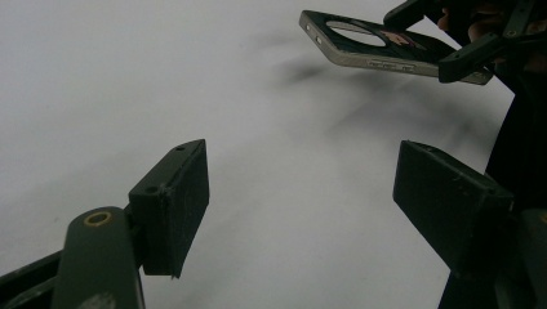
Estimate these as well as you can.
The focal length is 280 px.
Q1. At what distance from the camera does the case seen at (368, 45) appear?
A1. 0.204 m from the camera.

Q2. How far does the spot at (520, 43) lie from the point of view of this shot?
A2. The spot at (520, 43) sits about 0.194 m away.

Q3. Depth reading at the spot at (98, 202)?
A3. Maybe 0.141 m.

Q4. How much distance separates the camera from the spot at (487, 86)?
A4. Approximately 0.415 m.

Q5. Please report the distance between the lens and the spot at (170, 166).
A5. Depth: 0.078 m.

